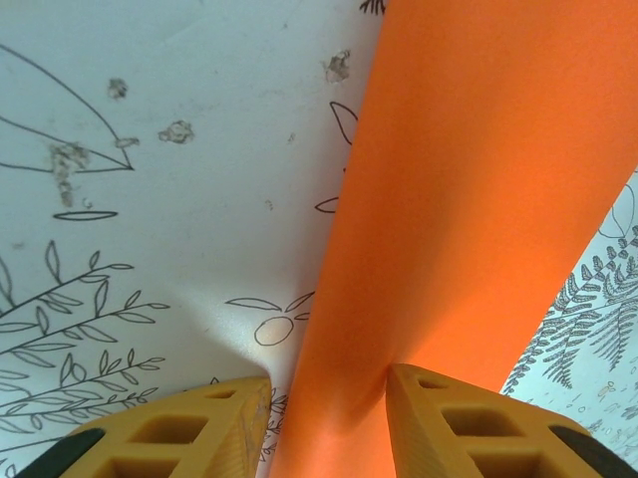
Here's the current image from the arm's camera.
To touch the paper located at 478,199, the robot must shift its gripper 3.1 centimeters to the right, 4.5 centimeters up and 0.5 centimeters forward.
